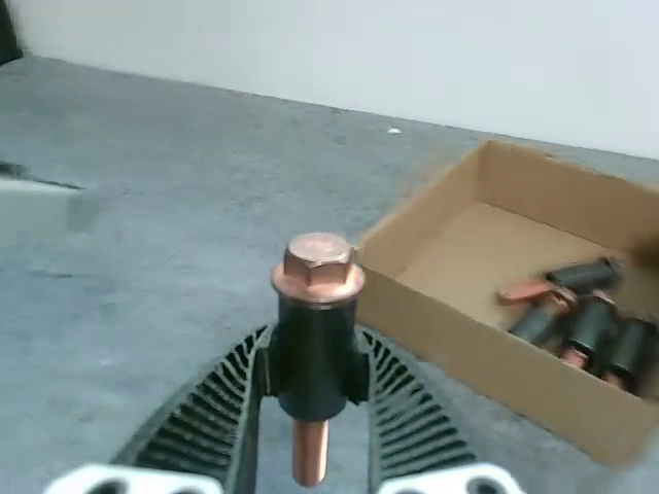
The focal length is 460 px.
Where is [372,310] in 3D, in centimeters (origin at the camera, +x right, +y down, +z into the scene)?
(1.6, 3.3, 24.4)

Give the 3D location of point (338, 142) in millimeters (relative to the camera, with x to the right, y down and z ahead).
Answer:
(-3, -98, 433)

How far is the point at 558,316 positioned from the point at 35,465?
0.259 meters

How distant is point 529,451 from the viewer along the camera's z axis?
0.204 meters

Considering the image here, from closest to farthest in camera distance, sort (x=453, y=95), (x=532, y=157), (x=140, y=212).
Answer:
(x=532, y=157)
(x=140, y=212)
(x=453, y=95)

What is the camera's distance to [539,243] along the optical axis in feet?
1.006

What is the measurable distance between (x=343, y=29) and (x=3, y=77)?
0.472 m

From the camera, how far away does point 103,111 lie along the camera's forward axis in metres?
0.506

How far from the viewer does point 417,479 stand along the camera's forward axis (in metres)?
0.075

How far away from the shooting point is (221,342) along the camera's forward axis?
0.837 feet

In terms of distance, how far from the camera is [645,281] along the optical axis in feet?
0.911

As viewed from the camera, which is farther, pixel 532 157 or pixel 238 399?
pixel 532 157

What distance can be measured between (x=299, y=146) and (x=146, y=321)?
0.734 ft

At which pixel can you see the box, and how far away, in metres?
(463, 333), 0.209 metres

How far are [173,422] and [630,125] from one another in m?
0.424

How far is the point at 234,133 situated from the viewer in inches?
17.87

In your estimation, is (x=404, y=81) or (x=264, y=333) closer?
(x=264, y=333)

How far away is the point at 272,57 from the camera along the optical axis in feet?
1.622
